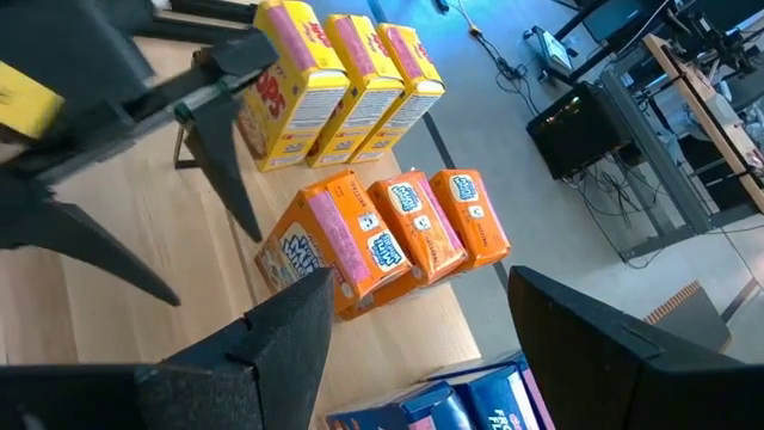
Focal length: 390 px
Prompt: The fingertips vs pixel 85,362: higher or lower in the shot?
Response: higher

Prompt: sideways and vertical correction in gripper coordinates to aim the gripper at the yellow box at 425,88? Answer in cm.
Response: 1.9 right, then 4.0 up

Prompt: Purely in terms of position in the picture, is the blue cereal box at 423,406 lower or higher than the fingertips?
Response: lower

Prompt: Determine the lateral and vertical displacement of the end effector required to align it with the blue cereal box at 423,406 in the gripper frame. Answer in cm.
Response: 0.6 right, then 10.5 down

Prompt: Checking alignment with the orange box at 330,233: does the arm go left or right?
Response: left

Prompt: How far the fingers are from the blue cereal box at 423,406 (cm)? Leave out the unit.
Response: 11.8

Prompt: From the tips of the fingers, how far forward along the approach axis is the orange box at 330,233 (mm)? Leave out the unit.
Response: 105

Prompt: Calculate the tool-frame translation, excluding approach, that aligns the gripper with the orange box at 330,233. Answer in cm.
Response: 4.4 left, then 3.1 down

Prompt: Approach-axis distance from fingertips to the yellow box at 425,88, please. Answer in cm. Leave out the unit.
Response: 24.9

